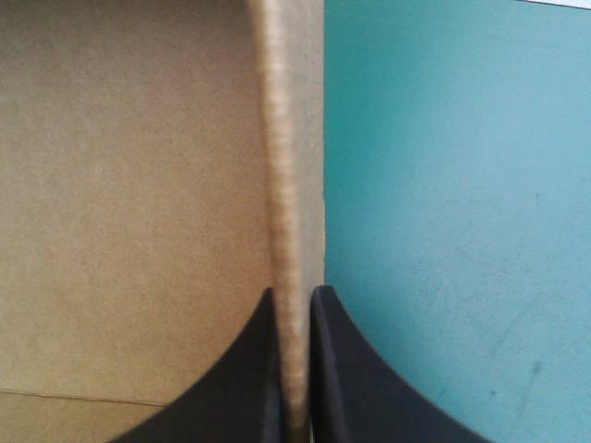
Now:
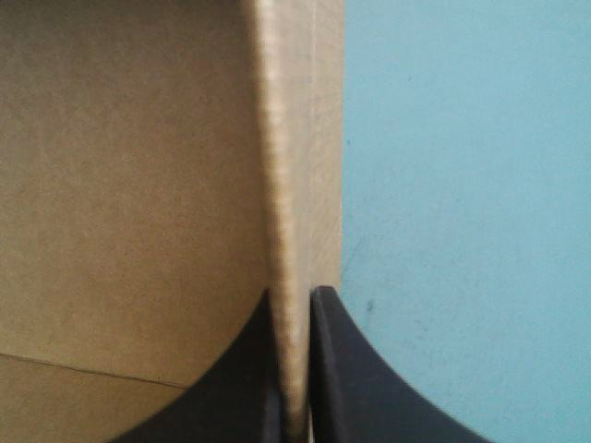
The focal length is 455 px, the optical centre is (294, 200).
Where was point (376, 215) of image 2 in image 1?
[556, 272]
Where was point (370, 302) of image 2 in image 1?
[538, 360]
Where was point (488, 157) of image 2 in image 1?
out of view
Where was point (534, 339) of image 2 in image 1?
out of view
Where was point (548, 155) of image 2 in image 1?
out of view
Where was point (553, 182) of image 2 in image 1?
out of view
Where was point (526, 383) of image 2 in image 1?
out of view
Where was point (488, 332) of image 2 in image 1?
out of view
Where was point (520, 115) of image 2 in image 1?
out of view
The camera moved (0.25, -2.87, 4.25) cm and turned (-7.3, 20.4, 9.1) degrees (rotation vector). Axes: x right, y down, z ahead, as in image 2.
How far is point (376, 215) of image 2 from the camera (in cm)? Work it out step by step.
In image 1: (556, 272)
Lens distortion: small
Corrected for the turn = (556, 272) rotated by (7.3, -20.4, -9.1) degrees = (372, 183)
Shift in y = 183 - 215 = -32 px
Pixels from centre = 183 - 200 = -17 px
Depth = (focal length * move down - pixels from centre * move ahead) / shift = (455 * (-2.87) - (-17) * 4.25) / (-32) = (-1305.85 - (-72.25)) / (-32) = -1233.6 / (-32) = 38.5 cm
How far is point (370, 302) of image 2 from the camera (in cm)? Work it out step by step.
In image 1: (538, 360)
Lens distortion: small
Corrected for the turn = (538, 360) rotated by (7.3, -20.4, -9.1) degrees = (367, 260)
Shift in y = 260 - 302 = -42 px
Pixels from centre = 260 - 200 = 60 px
Depth = (focal length * move down - pixels from centre * move ahead) / shift = (455 * (-2.87) - 60 * 4.25) / (-42) = (-1305.85 - 255) / (-42) = -1560.85 / (-42) = 37.2 cm
